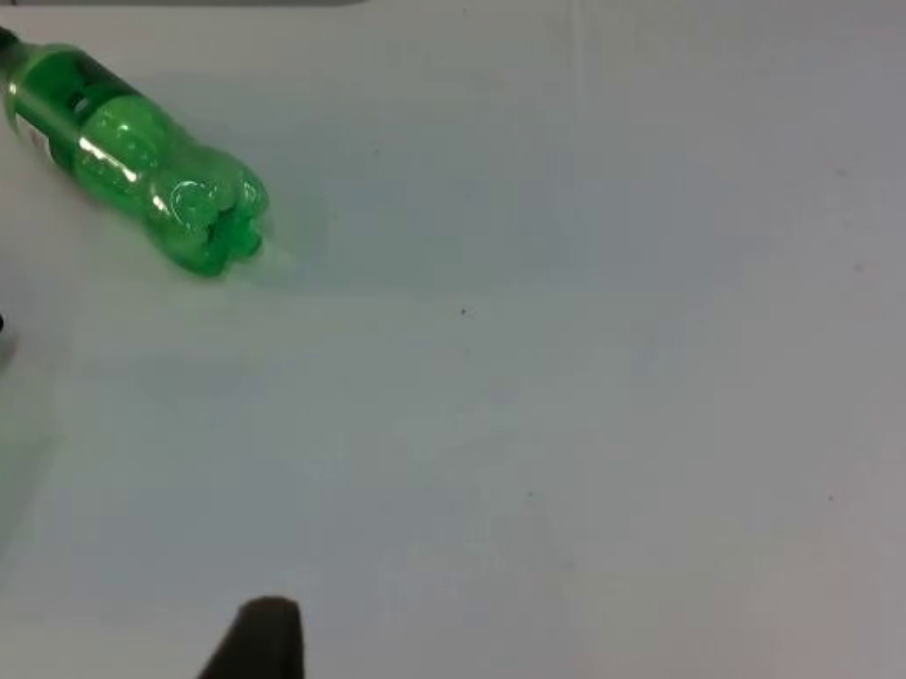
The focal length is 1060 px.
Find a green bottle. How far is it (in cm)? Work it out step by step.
Position in the image: (198, 199)
Edges: (83, 185), (144, 98)
Apparent span = √((144 − 83)² + (185 − 98)²) = 106 px
Actual span ≈ 5.6 cm
Depth = focal length × actual span ÷ apparent span = 1060 × 5.6 ÷ 106 = 56.0 cm
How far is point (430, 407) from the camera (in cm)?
49.3
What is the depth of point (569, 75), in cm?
65.5
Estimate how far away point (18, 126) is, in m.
0.59
